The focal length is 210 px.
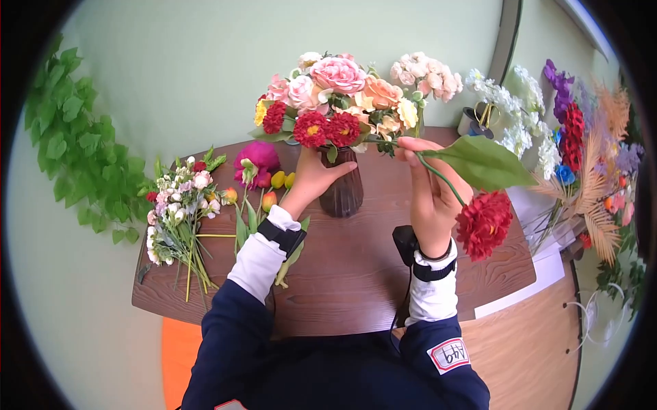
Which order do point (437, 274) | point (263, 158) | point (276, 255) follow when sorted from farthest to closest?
point (263, 158) > point (276, 255) > point (437, 274)

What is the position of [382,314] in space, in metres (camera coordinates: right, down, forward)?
(0.101, 0.204, 0.366)

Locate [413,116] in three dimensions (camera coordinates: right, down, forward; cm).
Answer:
(10.7, -12.1, 23.9)

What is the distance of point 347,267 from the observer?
16.99 inches

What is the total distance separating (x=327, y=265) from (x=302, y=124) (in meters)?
0.30

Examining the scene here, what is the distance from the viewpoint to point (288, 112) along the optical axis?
10.38 inches

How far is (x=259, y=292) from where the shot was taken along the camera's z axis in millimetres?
285

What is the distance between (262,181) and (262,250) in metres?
0.28

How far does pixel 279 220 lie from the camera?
12.19 inches

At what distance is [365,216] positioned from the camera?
1.618 feet

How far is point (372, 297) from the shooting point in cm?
39.3

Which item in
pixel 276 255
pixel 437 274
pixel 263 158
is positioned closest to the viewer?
pixel 437 274

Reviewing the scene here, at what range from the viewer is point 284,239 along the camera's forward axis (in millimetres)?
317

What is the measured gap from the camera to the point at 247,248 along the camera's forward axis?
29.6cm

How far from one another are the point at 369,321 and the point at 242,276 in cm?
25.0

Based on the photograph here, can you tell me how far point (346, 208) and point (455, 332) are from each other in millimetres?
331

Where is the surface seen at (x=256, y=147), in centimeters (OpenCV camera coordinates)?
(-20.2, -16.8, 53.0)

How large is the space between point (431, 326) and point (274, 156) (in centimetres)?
53.1

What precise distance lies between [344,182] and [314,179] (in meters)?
0.09

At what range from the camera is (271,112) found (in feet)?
0.74

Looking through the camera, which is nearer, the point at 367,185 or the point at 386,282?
the point at 386,282

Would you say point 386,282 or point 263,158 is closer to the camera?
point 386,282
